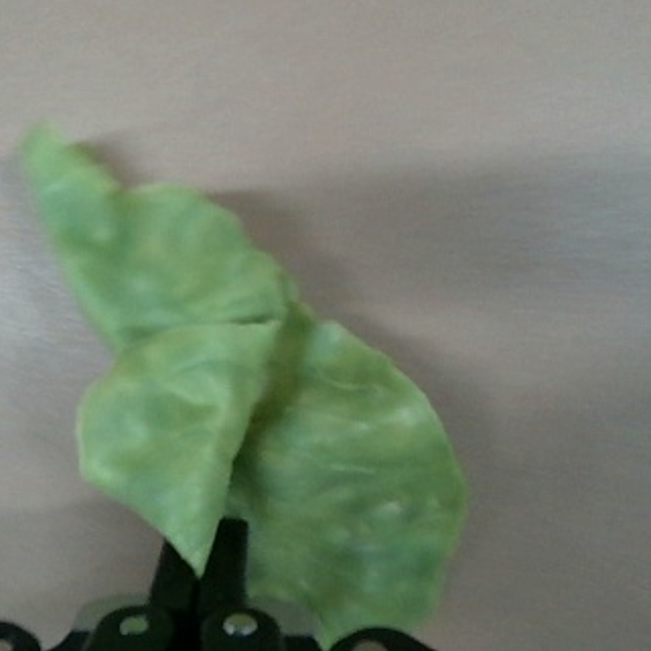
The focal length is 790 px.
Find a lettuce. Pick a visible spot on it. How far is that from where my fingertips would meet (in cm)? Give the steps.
Where the fingertips would meet: pixel (206, 589), depth ≈ 16.4 cm
Lettuce: pixel (238, 406), depth ≈ 15.1 cm
Forward = object depth − fingertip depth = 15.1 − 16.4 = -1.3 cm
Right of the fingertips ≈ 0.7 cm
Down from the fingertips ≈ -4.0 cm
Distance = √(forward² + right² + down²) = √((-1.3)² + 0.7² + (-4.0)²) = 4.3 cm
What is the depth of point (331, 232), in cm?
18.2
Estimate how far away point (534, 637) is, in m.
0.185
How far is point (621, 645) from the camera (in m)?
0.184
